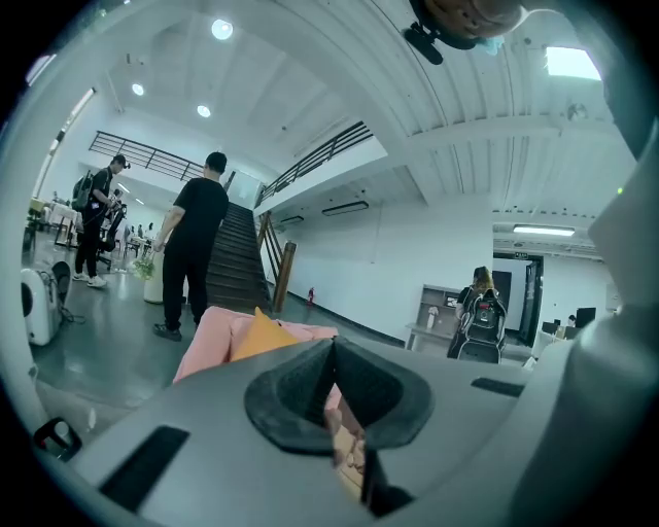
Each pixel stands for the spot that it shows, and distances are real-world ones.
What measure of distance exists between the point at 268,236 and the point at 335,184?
2.170 metres

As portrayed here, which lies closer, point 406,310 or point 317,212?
point 406,310

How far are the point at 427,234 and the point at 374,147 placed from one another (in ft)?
5.082

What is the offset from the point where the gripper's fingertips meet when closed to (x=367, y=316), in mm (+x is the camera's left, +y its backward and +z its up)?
(-661, -2591, -951)

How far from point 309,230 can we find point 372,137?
304.3cm

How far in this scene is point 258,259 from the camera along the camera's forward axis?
3392mm

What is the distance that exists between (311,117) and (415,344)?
20.204 ft

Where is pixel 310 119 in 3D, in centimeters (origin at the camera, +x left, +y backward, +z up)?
(61.2, -380.9, 438.9)

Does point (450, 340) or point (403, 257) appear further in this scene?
point (403, 257)

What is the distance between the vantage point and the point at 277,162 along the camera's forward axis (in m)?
5.466

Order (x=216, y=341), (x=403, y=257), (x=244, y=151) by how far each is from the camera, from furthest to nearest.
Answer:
(x=244, y=151), (x=403, y=257), (x=216, y=341)

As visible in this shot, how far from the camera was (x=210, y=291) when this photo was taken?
2074 mm

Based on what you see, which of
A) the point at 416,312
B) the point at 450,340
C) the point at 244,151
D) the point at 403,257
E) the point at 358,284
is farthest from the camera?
the point at 244,151

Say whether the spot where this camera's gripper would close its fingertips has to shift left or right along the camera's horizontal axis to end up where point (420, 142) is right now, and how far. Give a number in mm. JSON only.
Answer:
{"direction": "right", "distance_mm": 994}

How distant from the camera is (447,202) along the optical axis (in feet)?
6.912

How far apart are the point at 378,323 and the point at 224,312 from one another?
247.4cm

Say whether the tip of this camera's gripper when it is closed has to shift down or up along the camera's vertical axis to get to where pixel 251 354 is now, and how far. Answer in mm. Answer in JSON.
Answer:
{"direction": "down", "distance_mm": 241}

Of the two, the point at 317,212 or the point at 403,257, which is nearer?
the point at 403,257

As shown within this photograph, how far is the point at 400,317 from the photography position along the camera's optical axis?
2.288m

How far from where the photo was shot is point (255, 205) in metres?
5.617

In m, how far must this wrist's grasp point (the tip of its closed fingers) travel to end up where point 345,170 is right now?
2.364

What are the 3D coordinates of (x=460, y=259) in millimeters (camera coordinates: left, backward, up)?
(-1865, -1845, 22)

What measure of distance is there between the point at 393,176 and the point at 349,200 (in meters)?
1.212

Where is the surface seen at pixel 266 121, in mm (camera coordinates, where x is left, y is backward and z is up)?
(2174, -4000, 4748)

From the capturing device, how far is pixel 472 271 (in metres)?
1.704

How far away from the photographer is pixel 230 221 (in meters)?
3.831

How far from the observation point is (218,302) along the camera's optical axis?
6.698ft
